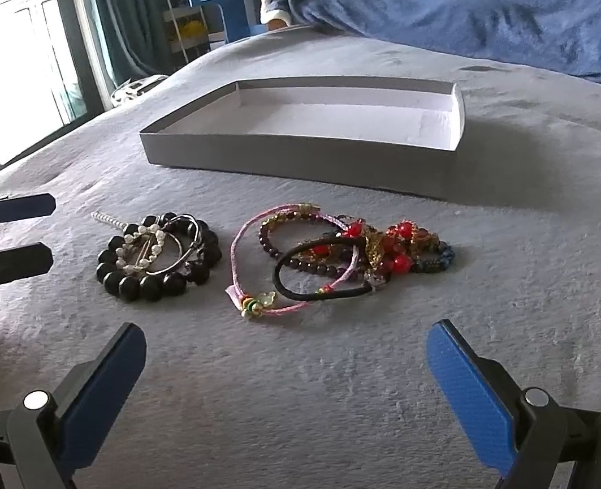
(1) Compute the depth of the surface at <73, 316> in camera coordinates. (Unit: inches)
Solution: about 6.9 inches
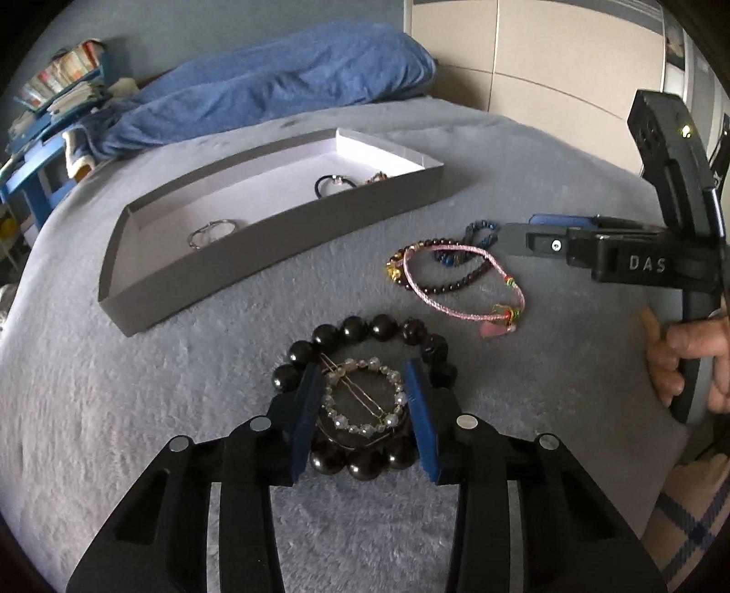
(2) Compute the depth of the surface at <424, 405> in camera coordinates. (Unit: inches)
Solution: about 3.5 inches
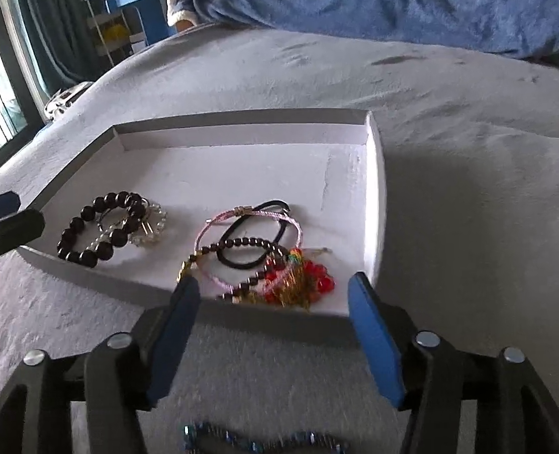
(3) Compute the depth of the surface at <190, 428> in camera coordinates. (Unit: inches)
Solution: about 4.8 inches
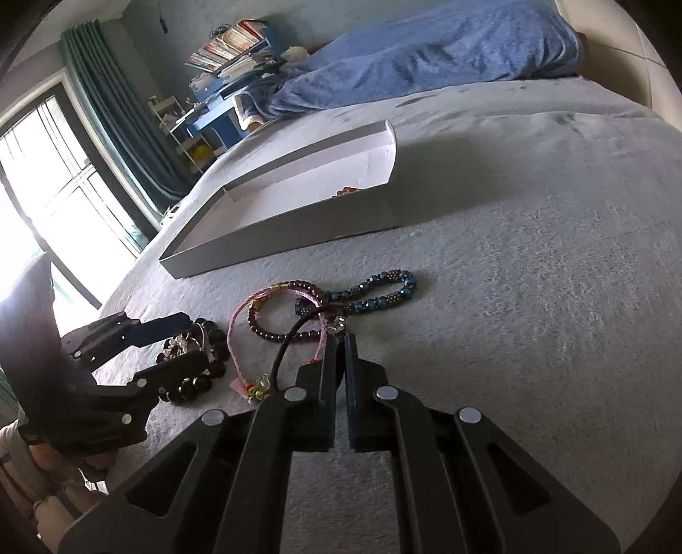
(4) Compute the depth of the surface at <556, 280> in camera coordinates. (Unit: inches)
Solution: about 4.1 inches
